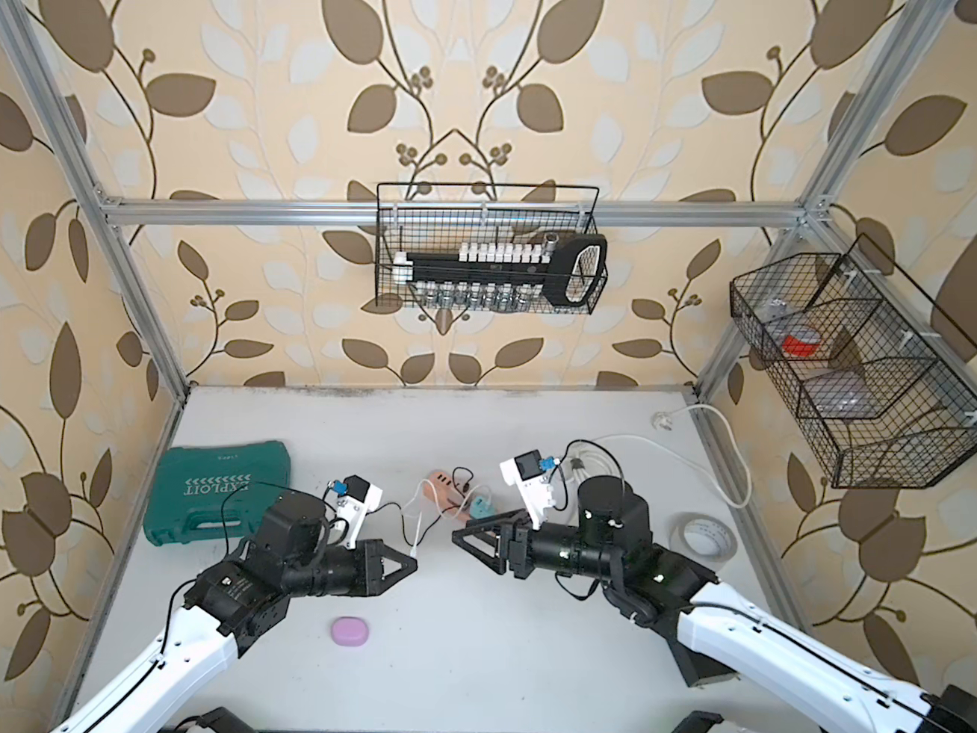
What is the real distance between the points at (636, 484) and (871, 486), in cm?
34.8
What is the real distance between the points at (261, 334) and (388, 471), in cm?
39.0
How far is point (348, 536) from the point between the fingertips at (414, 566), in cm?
11.2
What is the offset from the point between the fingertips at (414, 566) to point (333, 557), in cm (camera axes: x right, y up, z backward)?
-9.6, 3.0, 8.5
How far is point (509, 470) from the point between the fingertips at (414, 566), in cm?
18.2
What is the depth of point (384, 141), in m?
0.85
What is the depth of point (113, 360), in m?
1.03
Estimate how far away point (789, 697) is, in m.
0.48
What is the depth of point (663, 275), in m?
1.04
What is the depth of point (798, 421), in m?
0.76
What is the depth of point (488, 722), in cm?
80.4
